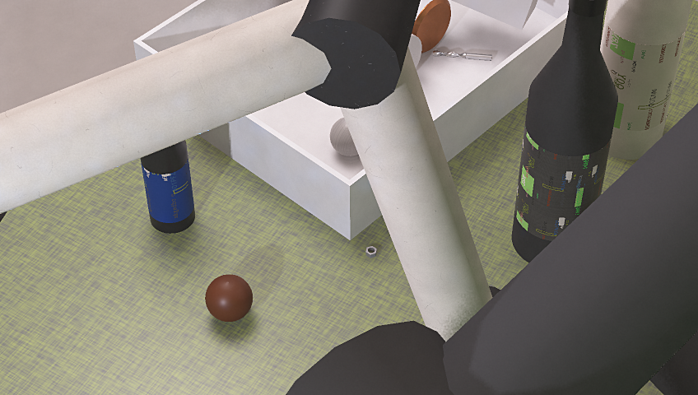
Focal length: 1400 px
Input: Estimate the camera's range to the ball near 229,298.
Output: approximately 124.0 cm
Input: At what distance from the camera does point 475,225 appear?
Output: approximately 134.9 cm
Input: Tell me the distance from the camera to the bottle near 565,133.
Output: approximately 118.3 cm
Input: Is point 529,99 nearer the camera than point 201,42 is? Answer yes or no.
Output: no
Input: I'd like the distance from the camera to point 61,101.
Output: approximately 78.7 cm
